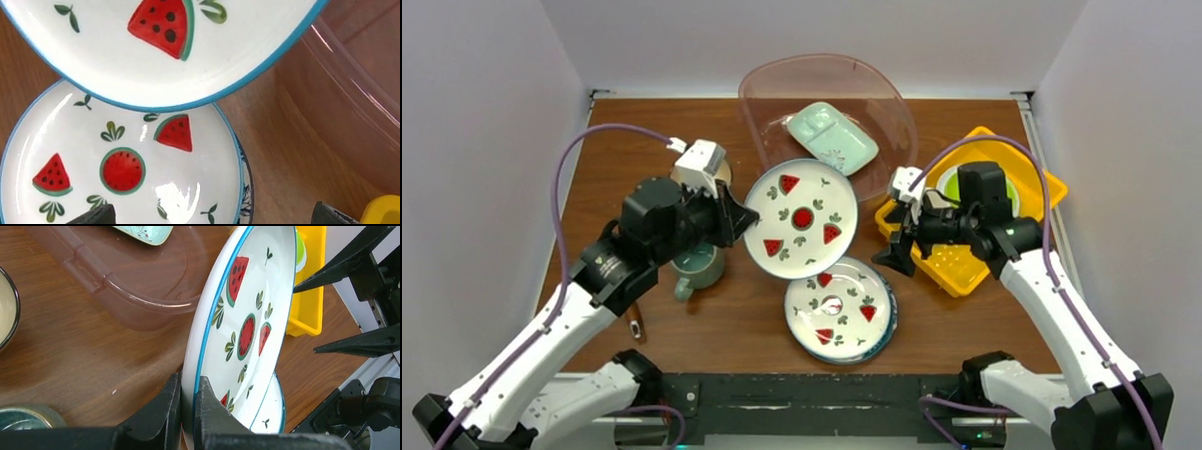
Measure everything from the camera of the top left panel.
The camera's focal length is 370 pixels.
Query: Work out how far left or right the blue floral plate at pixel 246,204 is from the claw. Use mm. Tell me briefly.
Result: About 27 mm to the right, I think.
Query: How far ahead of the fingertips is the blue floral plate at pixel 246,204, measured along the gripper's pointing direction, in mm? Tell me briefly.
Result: Estimated 96 mm.
